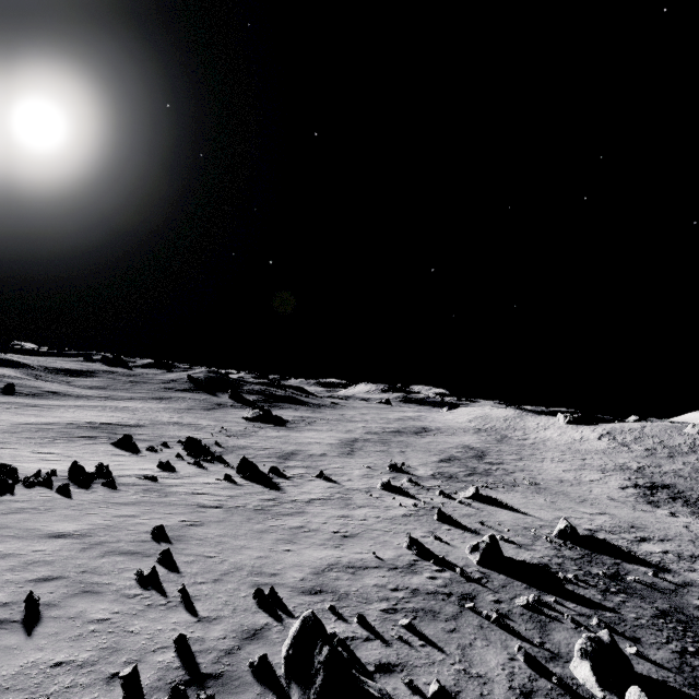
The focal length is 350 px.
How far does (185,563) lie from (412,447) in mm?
43055

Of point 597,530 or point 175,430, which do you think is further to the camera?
point 175,430

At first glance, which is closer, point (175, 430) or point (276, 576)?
point (276, 576)

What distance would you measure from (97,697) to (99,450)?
28.4m

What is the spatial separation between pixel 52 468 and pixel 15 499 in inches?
331

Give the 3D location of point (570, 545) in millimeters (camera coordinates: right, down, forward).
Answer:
(12142, 10763, 19188)

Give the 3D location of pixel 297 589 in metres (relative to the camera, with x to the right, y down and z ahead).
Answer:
(-1.56, 7.19, 10.48)

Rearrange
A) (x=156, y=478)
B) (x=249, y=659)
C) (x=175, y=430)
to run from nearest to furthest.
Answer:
(x=249, y=659)
(x=156, y=478)
(x=175, y=430)

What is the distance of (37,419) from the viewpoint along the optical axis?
130 ft

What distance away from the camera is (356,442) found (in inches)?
1969

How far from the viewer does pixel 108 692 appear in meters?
5.66

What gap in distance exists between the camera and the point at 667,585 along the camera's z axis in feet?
51.5

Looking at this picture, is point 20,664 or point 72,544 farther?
point 72,544

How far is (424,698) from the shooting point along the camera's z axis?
716cm

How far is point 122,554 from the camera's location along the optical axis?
1049cm

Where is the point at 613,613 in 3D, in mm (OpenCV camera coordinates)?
(9610, 9610, 12734)

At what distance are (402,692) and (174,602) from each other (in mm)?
5609

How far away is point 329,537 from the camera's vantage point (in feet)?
50.5

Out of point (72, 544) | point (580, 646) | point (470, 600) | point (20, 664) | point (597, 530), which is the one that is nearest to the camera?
point (20, 664)

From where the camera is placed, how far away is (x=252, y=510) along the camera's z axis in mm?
17500

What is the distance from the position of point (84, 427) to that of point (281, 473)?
85.0 ft

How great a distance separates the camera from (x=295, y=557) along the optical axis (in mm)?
12719

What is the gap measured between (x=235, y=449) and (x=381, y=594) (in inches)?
1128
